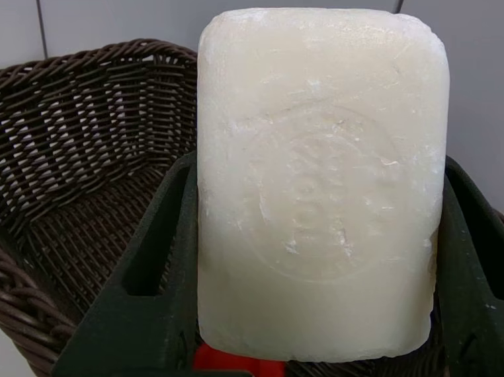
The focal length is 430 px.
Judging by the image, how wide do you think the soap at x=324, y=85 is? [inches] 2.4 in wide.
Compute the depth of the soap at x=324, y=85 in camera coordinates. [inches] Depth: 4.1 in.
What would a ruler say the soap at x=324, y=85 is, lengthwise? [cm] Estimated 8.9 cm.
